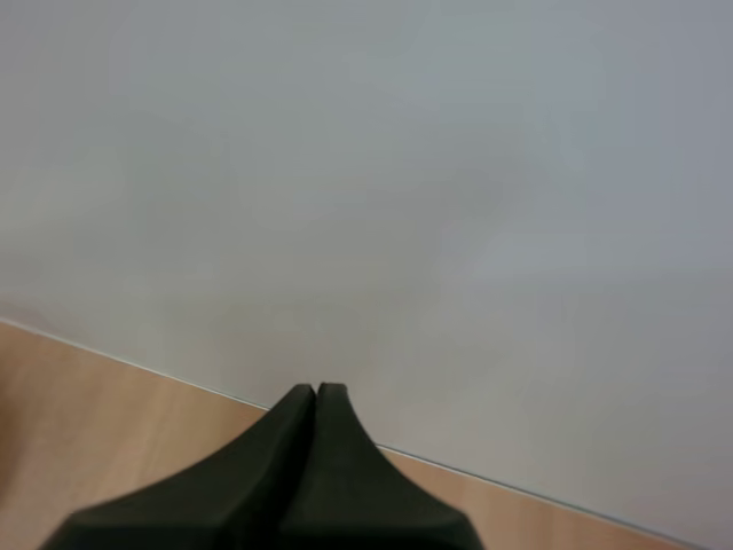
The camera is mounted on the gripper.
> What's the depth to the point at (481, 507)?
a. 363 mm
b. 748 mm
a.
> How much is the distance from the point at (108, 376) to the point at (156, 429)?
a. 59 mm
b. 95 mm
a.
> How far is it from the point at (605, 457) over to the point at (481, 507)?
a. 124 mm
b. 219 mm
a.
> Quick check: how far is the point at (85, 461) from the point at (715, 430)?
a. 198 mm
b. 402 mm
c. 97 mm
b.
